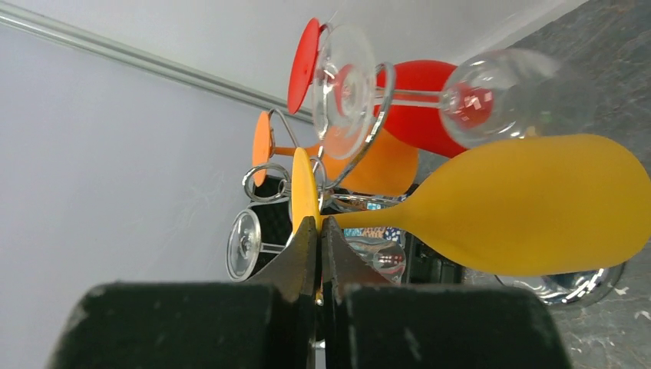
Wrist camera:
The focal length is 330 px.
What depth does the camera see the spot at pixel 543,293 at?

37.0 centimeters

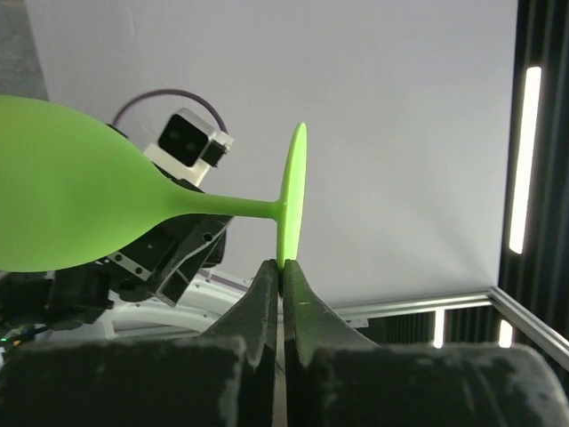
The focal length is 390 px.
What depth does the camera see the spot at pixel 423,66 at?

77.3 centimeters

